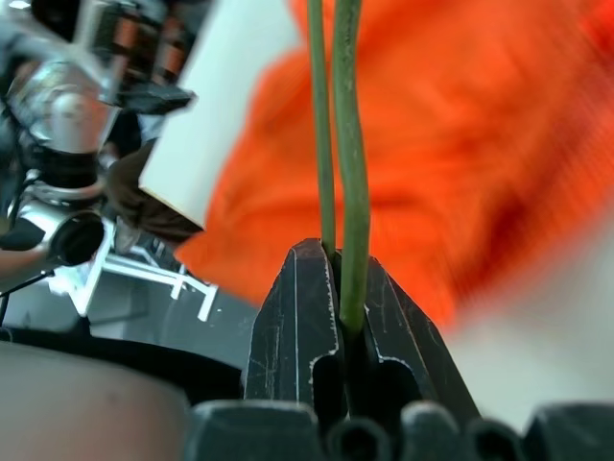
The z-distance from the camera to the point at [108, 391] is 268 mm.
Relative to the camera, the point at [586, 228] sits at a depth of 160 mm.
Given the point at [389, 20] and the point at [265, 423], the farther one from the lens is the point at [389, 20].
